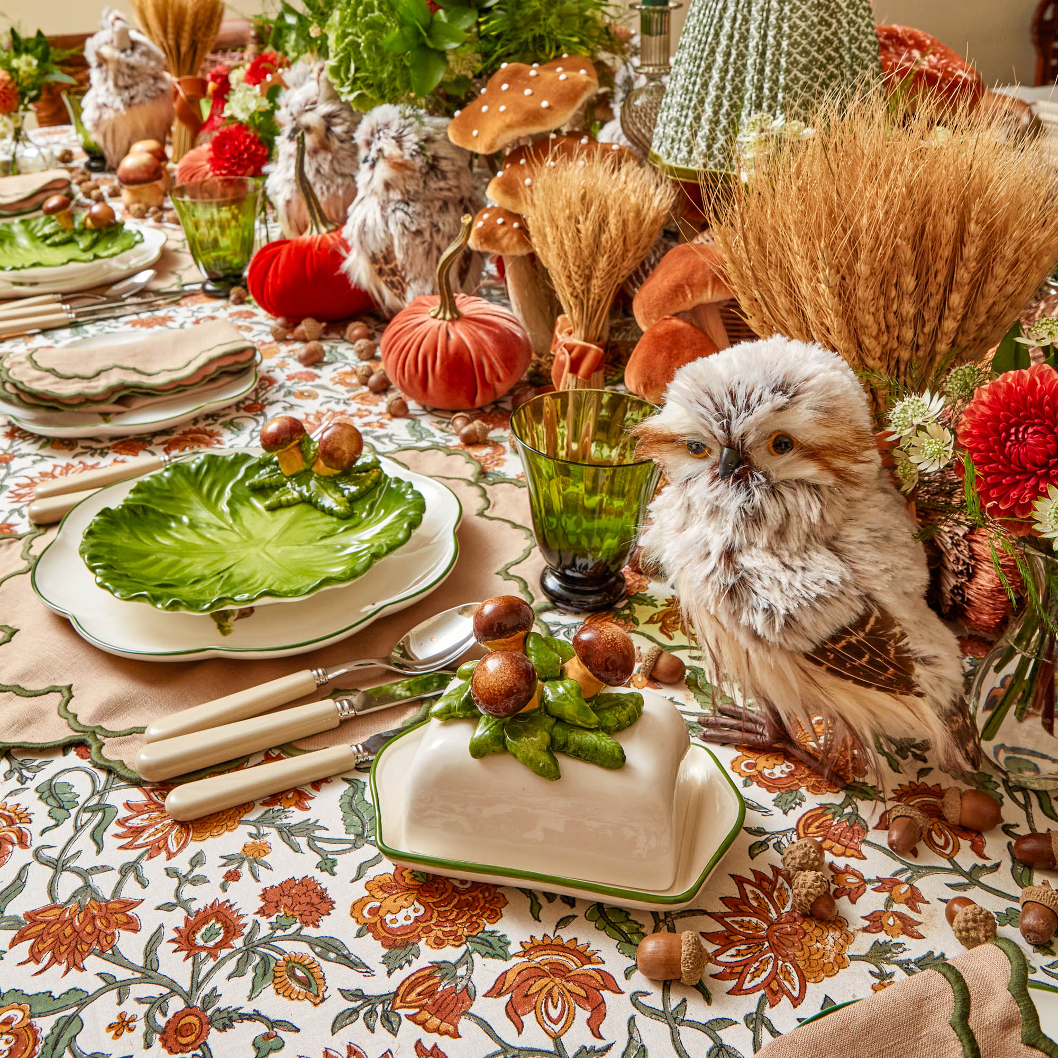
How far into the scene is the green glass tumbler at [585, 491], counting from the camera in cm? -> 83.0 centimeters.
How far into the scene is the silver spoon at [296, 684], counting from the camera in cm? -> 78.9 centimeters.
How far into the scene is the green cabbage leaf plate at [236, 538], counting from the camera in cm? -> 90.1 centimeters.
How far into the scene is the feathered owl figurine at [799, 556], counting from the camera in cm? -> 70.5 centimeters.
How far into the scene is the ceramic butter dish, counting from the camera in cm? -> 67.2 centimeters.
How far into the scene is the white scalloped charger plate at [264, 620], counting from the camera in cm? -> 84.8 centimeters.
